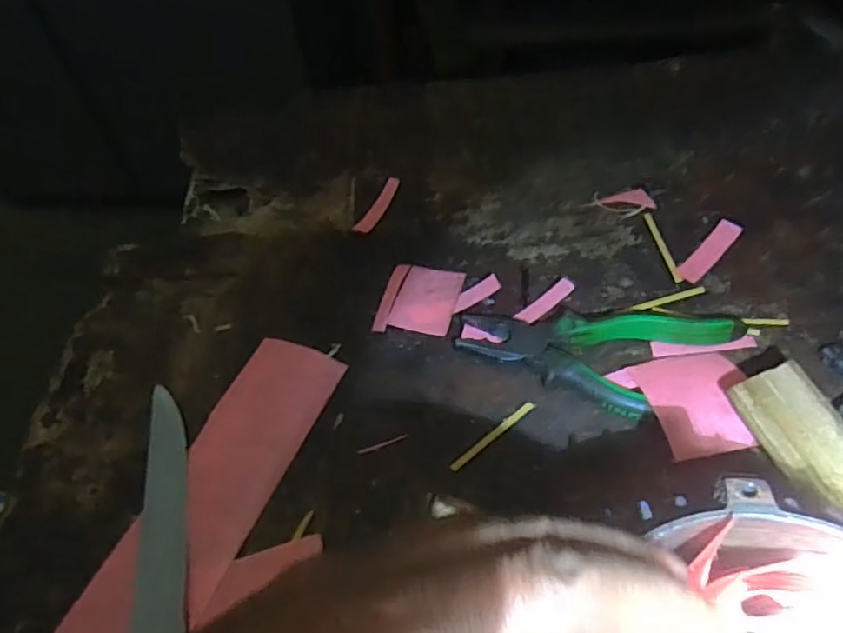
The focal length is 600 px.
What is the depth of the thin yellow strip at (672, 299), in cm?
45.9
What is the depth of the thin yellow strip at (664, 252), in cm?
48.6
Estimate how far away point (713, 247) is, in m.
0.471
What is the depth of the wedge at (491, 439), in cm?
39.8
